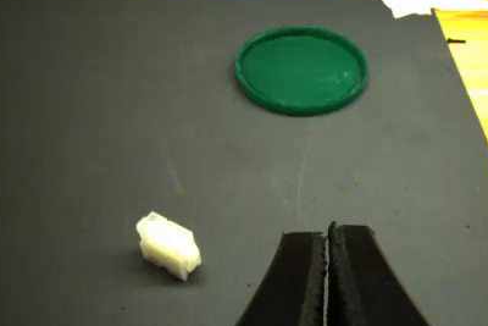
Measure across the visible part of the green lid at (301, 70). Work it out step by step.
Physical size ≈ 7.7 cm
Edges: (236, 70), (366, 70)
Size in pixels = 366 - 236 = 130 px
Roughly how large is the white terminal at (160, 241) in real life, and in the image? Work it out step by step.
Physical size ≈ 3.3 cm
Edges: (136, 227), (200, 263)
Size in pixels = sqrt((200 - 136)^2 + (263 - 227)^2) = 73 px
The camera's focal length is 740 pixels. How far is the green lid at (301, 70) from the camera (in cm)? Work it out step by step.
Depth = focal length * physical size / size in pixels = 740 * 7.7 / 130 = 43.8 cm
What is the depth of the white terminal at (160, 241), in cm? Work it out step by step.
Depth = focal length * physical size / size in pixels = 740 * 3.3 / 73 = 33.5 cm
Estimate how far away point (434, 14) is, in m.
0.502
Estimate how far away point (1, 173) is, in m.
0.374
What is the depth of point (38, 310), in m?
0.317
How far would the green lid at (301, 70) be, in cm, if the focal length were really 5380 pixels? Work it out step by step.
Depth = focal length * physical size / size in pixels = 5380 * 7.7 / 130 = 318.7 cm
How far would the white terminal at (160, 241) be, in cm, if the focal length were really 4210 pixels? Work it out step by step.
Depth = focal length * physical size / size in pixels = 4210 * 3.3 / 73 = 190.3 cm
